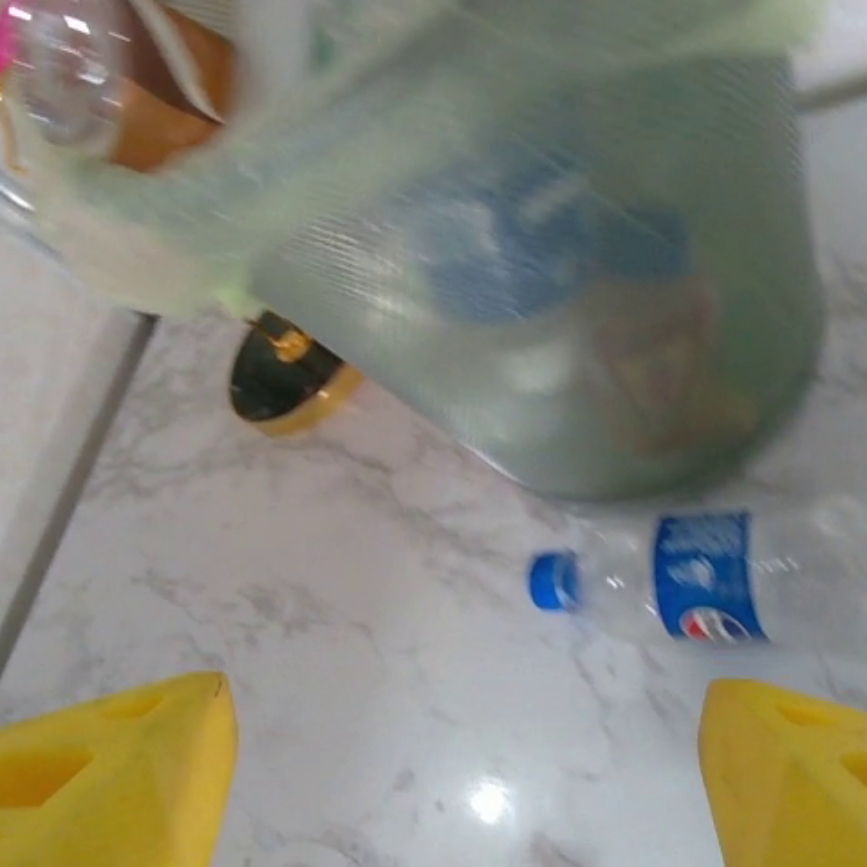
Which way should I jog the tool to line it up with the bin near x=591, y=291, left or right?
Answer:
right
What is the distance between the camera and the bin near x=591, y=291 in cm?
Answer:
about 23.1 centimetres
